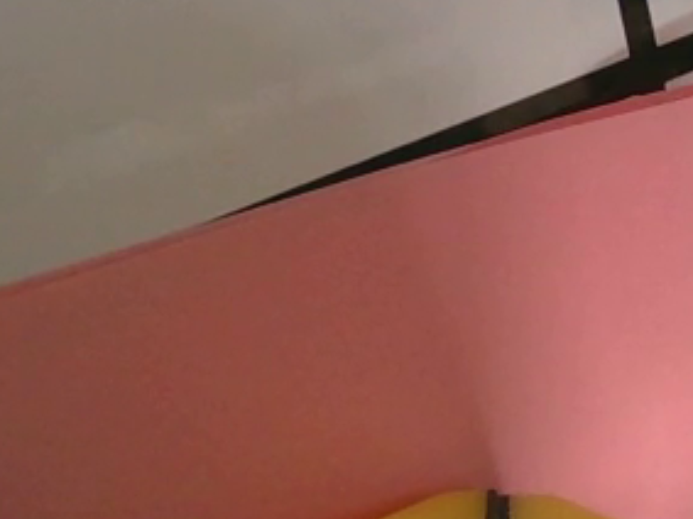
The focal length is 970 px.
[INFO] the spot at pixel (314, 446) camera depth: 8 centimetres.
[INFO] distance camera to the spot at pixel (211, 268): 8 centimetres.
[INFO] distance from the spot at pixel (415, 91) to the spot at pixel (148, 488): 4 centimetres.
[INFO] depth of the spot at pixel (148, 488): 8 centimetres.
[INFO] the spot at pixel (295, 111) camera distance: 8 centimetres.
